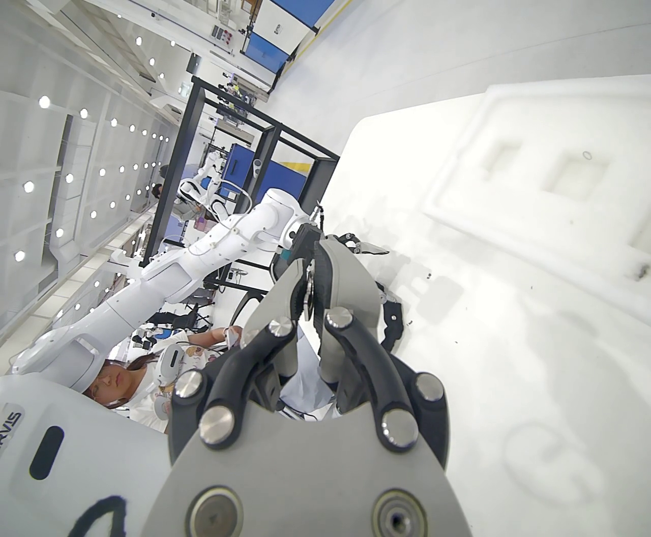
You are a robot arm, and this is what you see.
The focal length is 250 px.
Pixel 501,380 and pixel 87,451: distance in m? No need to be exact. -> 0.53
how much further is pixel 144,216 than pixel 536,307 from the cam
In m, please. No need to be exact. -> 5.21
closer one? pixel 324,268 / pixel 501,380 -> pixel 324,268
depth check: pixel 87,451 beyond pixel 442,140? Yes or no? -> No
